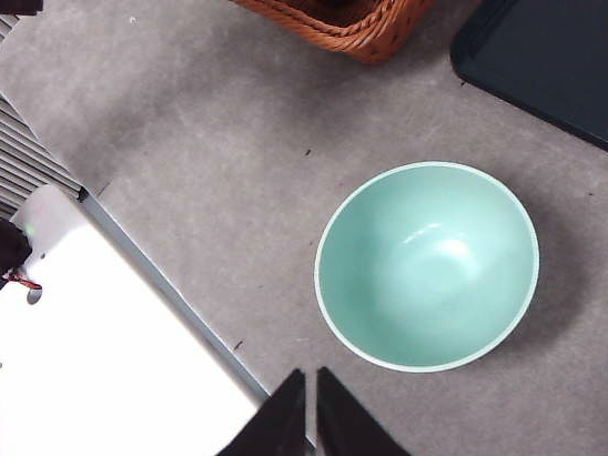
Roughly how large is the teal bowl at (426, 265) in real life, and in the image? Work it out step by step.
Real span ≈ 11.6 cm
Edge pixels: (315, 266), (537, 266)
Apparent span = 537 - 315 = 222 px
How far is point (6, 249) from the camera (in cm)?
46.7
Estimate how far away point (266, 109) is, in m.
0.420
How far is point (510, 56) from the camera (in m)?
0.342
